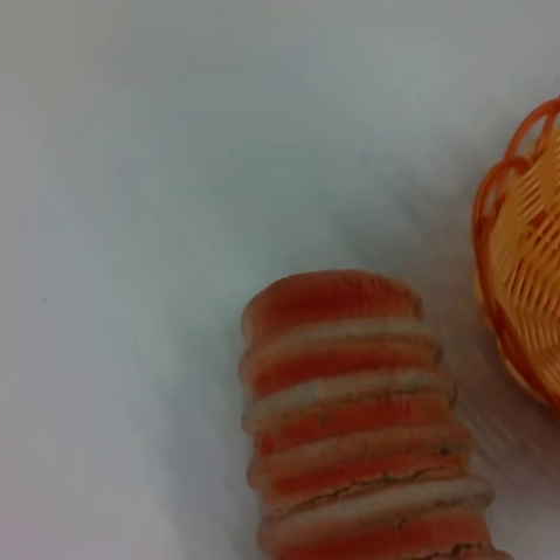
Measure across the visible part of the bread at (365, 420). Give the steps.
True size ~ 5.6 cm
Endpoints: (248, 432), (454, 411)
Size in pixels = sqrt((454 - 248)**2 + (432 - 411)**2) = 207 px
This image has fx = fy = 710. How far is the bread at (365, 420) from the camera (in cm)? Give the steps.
Depth = focal length * true size / size in pixels = 710 * 5.6 / 207 = 19.2 cm
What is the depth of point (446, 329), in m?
0.245
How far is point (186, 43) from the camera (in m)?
0.281
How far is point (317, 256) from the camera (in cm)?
24.9
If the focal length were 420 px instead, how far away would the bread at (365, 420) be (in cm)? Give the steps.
Depth = focal length * true size / size in pixels = 420 * 5.6 / 207 = 11.4 cm
